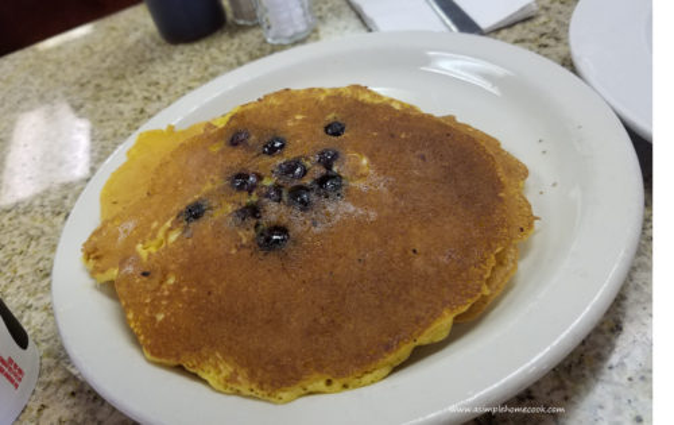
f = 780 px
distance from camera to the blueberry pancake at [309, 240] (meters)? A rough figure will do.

0.36 m

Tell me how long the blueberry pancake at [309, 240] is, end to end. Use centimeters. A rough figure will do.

20 cm

